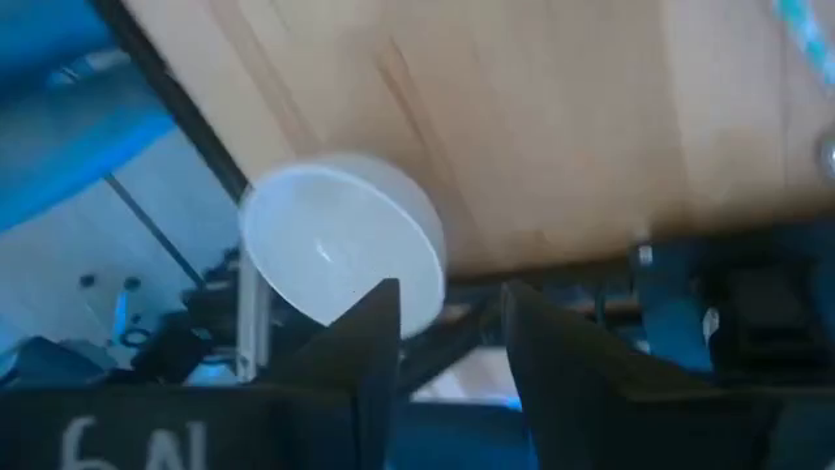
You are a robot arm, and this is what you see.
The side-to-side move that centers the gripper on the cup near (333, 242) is 3.0 in to the left.
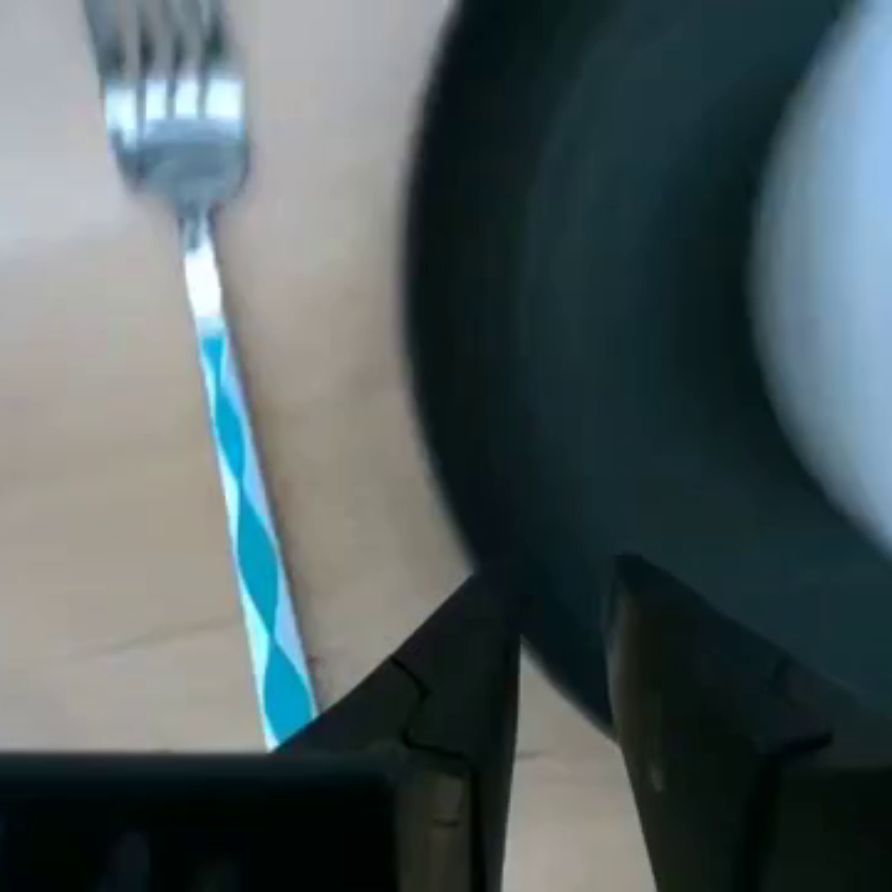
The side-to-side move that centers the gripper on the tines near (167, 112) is 3.0 in to the left.
